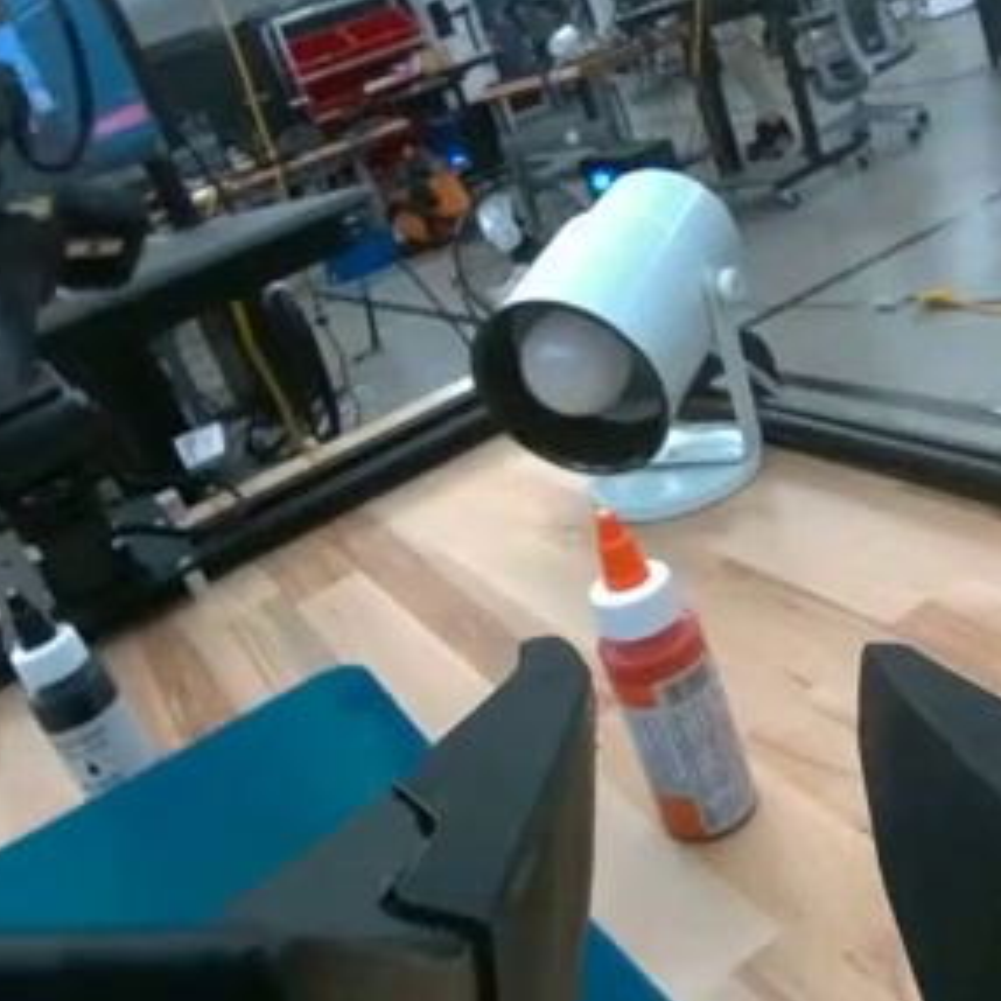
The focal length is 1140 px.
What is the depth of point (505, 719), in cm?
8.8
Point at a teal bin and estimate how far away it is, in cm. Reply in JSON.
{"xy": [145, 862], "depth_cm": 42.1}
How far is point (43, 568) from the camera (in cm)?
71.3
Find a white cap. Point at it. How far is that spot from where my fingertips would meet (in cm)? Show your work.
Where the fingertips would meet: pixel (730, 684), depth ≈ 10.9 cm
White cap: pixel (635, 610), depth ≈ 35.8 cm
Forward = object depth - fingertip depth = 35.8 - 10.9 = 24.9 cm
Right of the fingertips ≈ -0.6 cm
Down from the fingertips ≈ 1.9 cm
Straight-line distance = √(forward² + right² + down²) = √(24.9² + (-0.6)² + 1.9²) = 25.0 cm
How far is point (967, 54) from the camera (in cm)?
468.4
